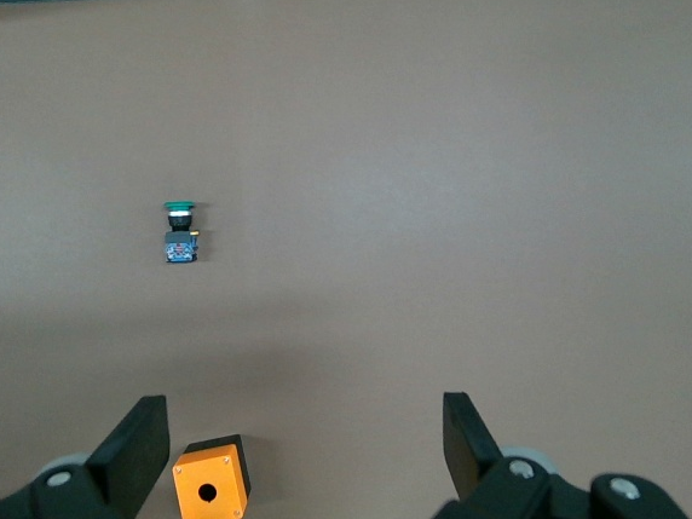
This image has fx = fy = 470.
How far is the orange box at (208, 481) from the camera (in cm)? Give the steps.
Real span ~ 8.6 cm
Edges: (175, 488), (247, 474)
Span in the image = sqrt((247 - 175)**2 + (488 - 474)**2) = 73 px
Depth = focal length * real span / span in the image = 470 * 8.6 / 73 = 55.4 cm
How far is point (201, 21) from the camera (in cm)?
62.6
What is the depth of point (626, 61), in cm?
62.8
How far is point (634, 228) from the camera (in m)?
0.63
